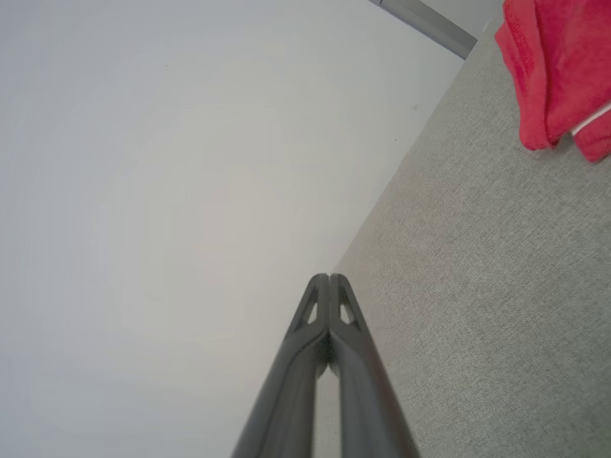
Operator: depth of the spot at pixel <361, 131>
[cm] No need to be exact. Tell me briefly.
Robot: Roughly 54 centimeters.
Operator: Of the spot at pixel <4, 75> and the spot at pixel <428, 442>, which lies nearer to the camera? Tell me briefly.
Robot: The spot at pixel <428, 442>, by the look of it.
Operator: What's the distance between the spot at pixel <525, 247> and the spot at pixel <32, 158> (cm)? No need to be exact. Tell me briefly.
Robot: 69 centimeters
